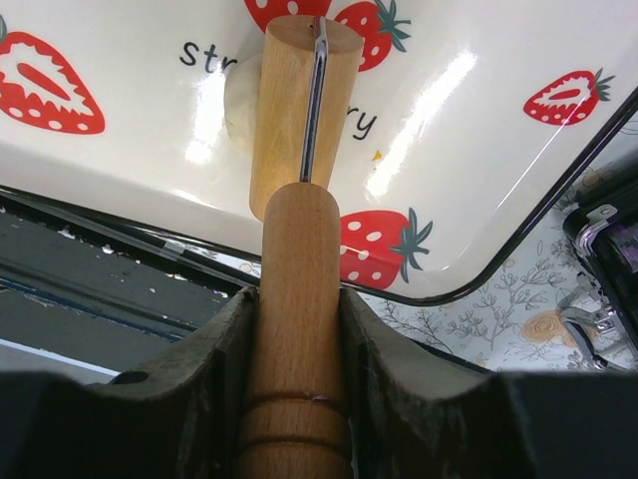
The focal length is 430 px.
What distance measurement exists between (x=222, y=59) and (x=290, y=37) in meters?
0.065

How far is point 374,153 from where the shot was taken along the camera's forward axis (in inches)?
10.05

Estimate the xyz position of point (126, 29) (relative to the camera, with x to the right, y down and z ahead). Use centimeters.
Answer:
(-9.2, -10.0, 20.0)

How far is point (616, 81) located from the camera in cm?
24.1

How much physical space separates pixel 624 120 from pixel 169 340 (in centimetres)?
33.2

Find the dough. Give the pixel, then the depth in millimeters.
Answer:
[240,99], 214 millimeters

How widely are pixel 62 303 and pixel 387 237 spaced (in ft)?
0.766

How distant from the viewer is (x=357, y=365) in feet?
0.342

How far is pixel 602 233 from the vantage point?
0.271 metres

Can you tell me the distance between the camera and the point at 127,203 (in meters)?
0.252

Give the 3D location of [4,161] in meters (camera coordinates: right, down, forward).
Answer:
(-0.172, -0.043, 0.225)

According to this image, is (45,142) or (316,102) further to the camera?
(45,142)

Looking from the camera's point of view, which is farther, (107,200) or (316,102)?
(107,200)

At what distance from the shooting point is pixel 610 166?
0.282 metres

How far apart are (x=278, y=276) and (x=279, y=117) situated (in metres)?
0.077

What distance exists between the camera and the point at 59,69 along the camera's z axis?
206 mm

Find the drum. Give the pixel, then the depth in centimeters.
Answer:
(302, 110), 17.4 centimeters

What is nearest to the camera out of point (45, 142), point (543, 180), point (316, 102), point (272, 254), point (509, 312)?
point (272, 254)

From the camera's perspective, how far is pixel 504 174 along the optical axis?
274mm
